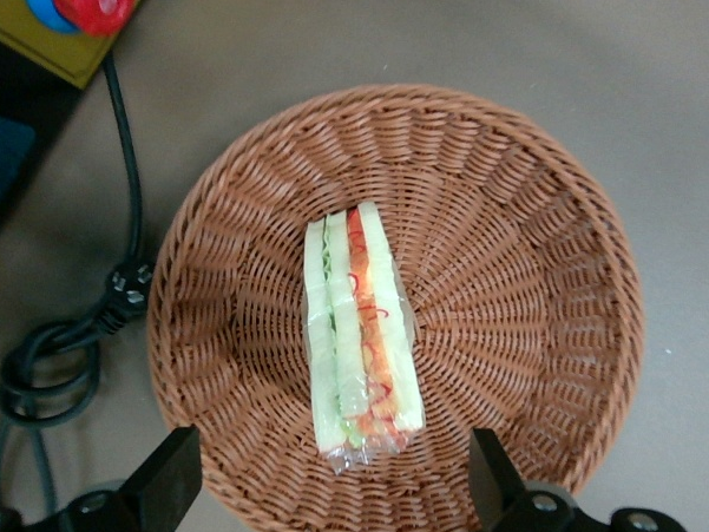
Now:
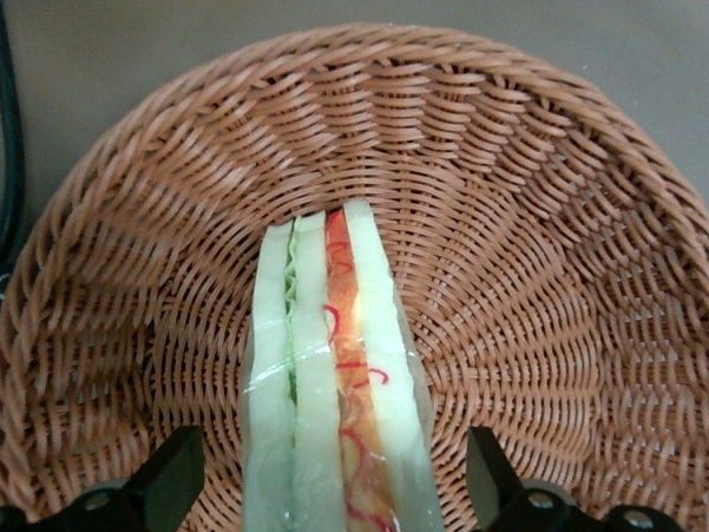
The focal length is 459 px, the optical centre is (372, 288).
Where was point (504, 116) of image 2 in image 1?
[464, 137]
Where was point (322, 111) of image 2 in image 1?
[340, 142]
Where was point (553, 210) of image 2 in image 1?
[508, 197]
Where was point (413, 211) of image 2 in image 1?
[407, 205]
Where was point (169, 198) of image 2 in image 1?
[242, 209]
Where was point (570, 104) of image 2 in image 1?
[506, 129]
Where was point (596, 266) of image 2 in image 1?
[540, 235]
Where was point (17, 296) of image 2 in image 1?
[160, 278]
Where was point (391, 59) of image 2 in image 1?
[383, 108]
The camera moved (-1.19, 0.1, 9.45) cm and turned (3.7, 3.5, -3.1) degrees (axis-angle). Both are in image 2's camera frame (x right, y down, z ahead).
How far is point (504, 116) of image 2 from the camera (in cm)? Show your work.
In image 1: (464, 137)
Lens distortion: small
Corrected for the turn = (464, 137) rotated by (-3.7, -3.5, 3.1) degrees = (441, 175)
Disparity in x = 441 - 504 = -63 px
Pixels from centre = 441 - 372 = 69 px
Depth = (focal length * move right - pixels from centre * move ahead) / disparity = (459 * (-1.19) - 69 * 9.45) / (-63) = (-546.21 - 652.05) / (-63) = -1198.26 / (-63) = 19.0 cm
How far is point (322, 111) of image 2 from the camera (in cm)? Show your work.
In image 1: (340, 142)
Lens distortion: small
Corrected for the turn = (340, 142) rotated by (-3.7, -3.5, 3.1) degrees = (320, 171)
Disparity in y = 171 - 111 = 60 px
Pixels from centre = 171 - 288 = -117 px
Depth = (focal length * move down - pixels from centre * move ahead) / disparity = (459 * 0.1 - (-117) * 9.45) / 60 = (45.9 - (-1105.65)) / 60 = 1151.55 / 60 = 19.2 cm
